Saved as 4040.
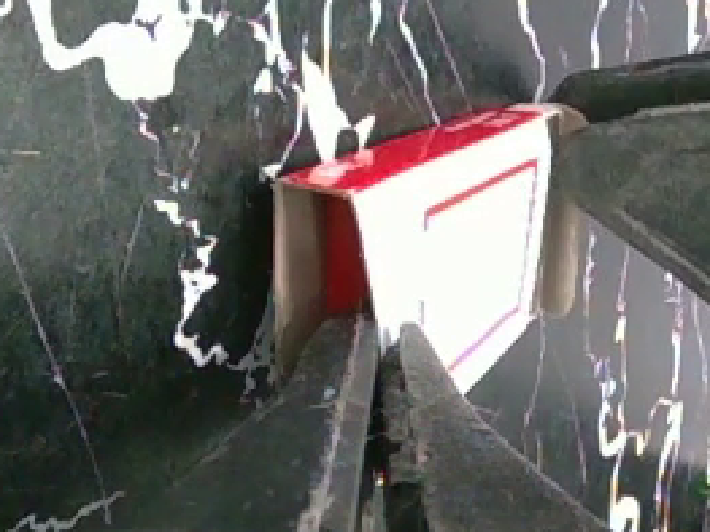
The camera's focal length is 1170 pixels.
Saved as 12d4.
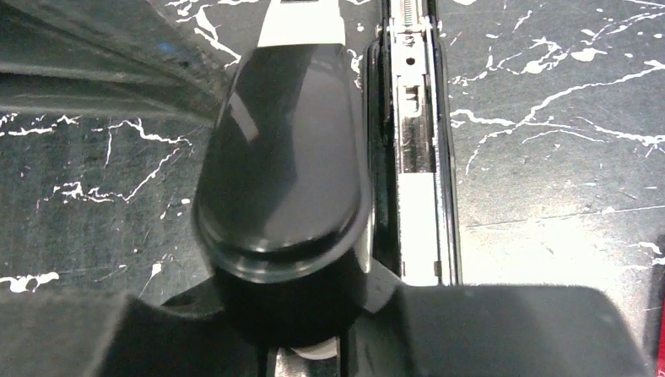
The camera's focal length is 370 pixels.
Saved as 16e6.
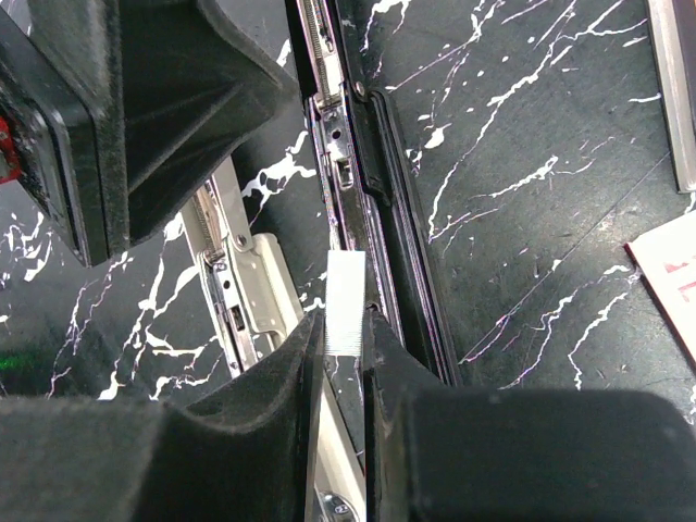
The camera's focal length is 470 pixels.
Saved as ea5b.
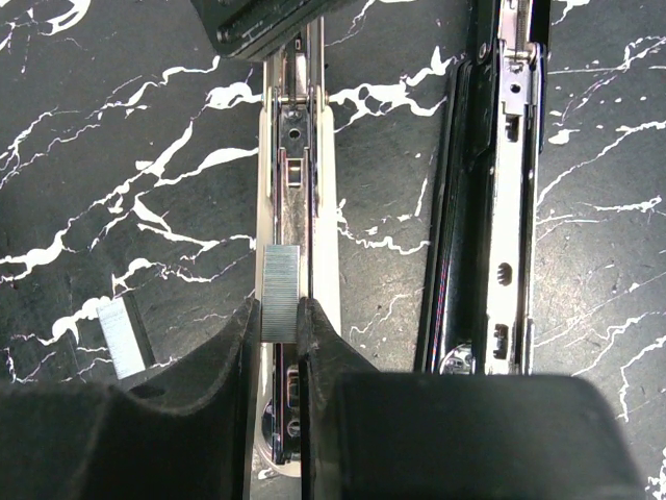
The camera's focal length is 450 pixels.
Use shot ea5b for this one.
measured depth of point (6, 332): 19 cm
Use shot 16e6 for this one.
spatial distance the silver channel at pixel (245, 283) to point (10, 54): 13 cm
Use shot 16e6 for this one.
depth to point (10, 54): 8 cm
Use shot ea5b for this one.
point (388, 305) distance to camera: 19 cm
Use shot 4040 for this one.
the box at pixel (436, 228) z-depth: 16 cm
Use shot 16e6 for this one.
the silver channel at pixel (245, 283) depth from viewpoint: 20 cm
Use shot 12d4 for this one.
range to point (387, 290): 8 cm
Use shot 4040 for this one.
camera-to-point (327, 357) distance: 13 cm
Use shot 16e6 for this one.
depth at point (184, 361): 25 cm
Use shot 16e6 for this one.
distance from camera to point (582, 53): 17 cm
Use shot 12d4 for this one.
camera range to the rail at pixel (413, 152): 14 cm
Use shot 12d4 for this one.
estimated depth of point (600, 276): 15 cm
